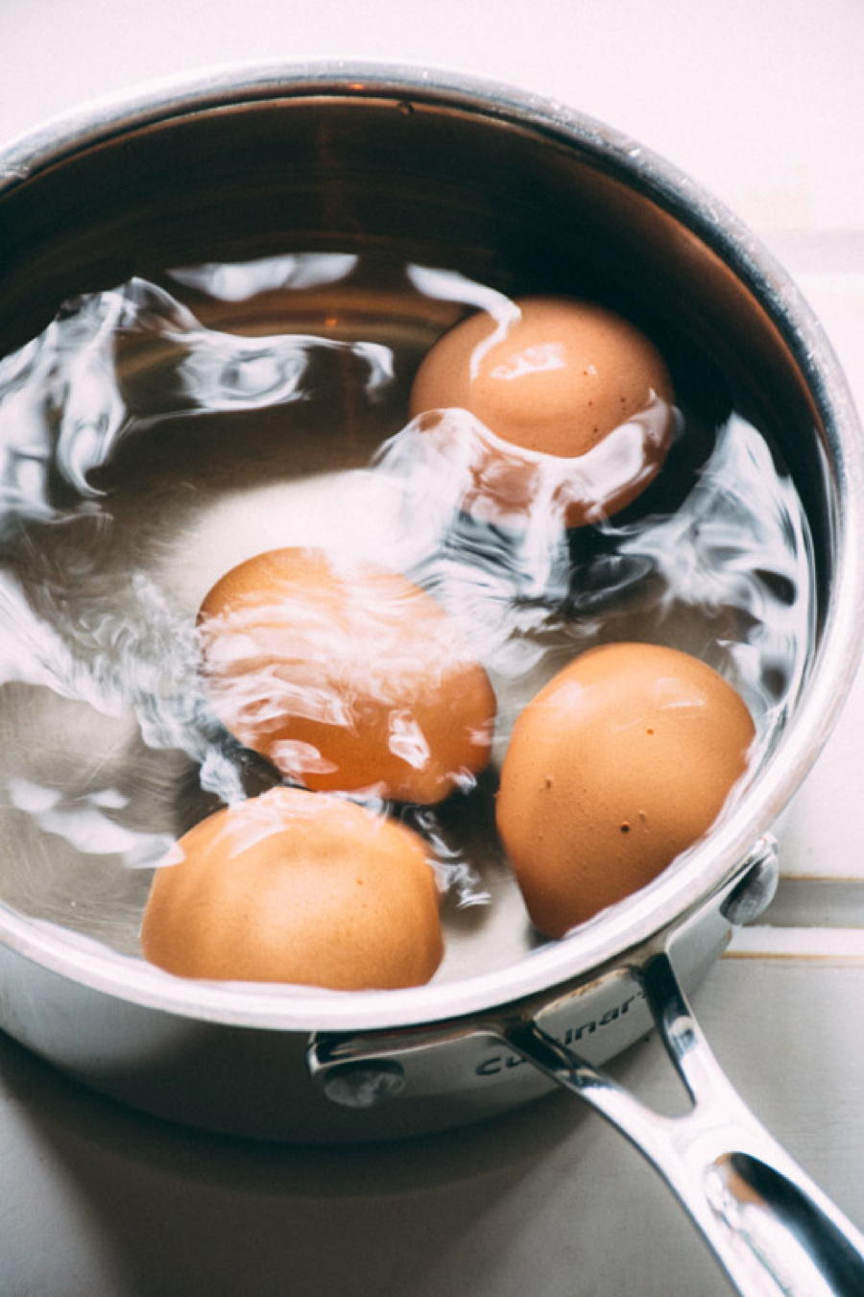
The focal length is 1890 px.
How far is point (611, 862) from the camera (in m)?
0.348
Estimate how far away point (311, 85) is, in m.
0.390
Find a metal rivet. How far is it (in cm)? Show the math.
Position in the image: (754, 885)
Edge pixels: (735, 924), (776, 839)
Apparent span = sqrt((776 - 735)^2 + (924 - 839)^2) = 94 px
Real span ≈ 1.6 cm
Depth = focal length * real span / apparent span = 1890 * 1.6 / 94 = 32.2 cm
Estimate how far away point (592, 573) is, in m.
0.438
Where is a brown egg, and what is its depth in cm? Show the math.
Position in the image: (298, 897)
Edge pixels: (150, 897), (438, 899)
Apparent span = sqrt((438 - 150)^2 + (899 - 897)^2) = 288 px
Real span ≈ 5.3 cm
Depth = focal length * real span / apparent span = 1890 * 5.3 / 288 = 34.8 cm
